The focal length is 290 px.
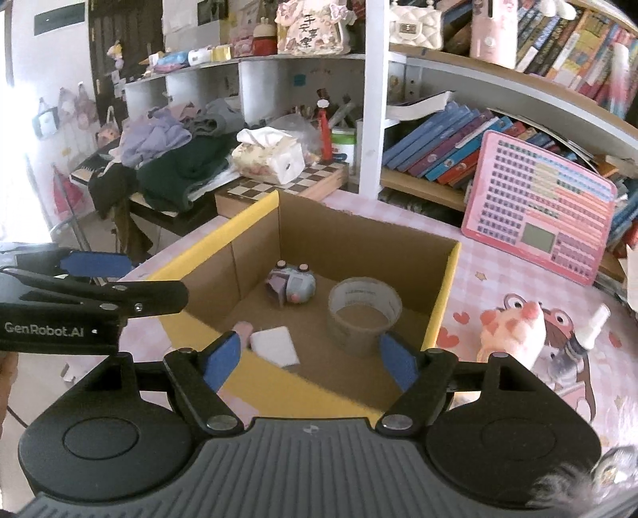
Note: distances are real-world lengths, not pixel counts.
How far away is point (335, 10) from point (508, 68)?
34.2 cm

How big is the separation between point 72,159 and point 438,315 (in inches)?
105.82

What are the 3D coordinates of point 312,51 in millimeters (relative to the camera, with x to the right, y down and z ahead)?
(10, -440, 496)

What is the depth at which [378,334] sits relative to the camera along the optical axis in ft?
0.972

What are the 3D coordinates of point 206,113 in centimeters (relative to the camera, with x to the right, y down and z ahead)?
(-24.6, -37.4, 63.6)

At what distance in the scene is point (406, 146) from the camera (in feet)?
1.967

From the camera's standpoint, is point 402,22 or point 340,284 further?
point 402,22

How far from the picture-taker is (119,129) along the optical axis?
1674mm

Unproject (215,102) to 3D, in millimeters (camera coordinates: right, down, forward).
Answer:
(-239, -427, 669)

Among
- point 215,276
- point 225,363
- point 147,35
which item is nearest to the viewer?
point 225,363

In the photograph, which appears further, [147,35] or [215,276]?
[147,35]

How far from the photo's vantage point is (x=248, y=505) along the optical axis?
3.5 cm

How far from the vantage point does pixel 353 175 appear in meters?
0.695

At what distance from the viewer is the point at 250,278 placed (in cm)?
39.1

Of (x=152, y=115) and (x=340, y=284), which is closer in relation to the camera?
(x=340, y=284)

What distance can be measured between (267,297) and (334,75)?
0.752 metres

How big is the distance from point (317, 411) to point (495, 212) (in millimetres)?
488

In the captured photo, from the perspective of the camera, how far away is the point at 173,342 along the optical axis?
288 millimetres

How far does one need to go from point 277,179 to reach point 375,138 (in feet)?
0.694

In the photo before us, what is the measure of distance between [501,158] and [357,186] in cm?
34.7

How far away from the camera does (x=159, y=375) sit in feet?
0.260

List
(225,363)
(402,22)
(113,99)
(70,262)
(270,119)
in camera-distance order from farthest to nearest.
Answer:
(113,99), (270,119), (402,22), (70,262), (225,363)

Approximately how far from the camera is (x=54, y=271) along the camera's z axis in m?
0.149
